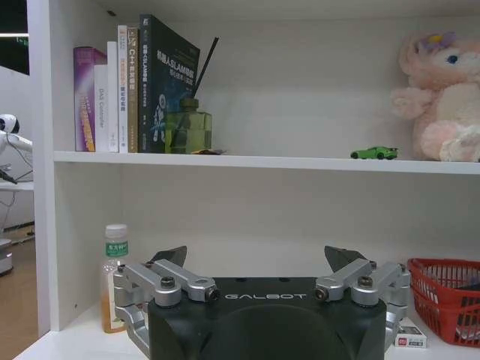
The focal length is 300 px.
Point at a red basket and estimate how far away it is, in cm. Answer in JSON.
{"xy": [448, 307], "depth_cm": 54.3}
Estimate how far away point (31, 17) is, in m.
0.688
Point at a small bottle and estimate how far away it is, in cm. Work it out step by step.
Location: (115, 232)
Endpoints: (112, 332), (115, 224)
Size in pixels = sqrt((115 - 112)^2 + (332 - 224)^2) = 108 px
Real size ≈ 20.6 cm
Distance from the camera = focal length * real size / size in pixels = 300 * 20.6 / 108 = 57.2 cm
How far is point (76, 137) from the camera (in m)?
0.586
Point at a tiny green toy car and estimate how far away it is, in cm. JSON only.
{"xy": [379, 153], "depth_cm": 52.3}
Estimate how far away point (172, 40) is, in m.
0.609
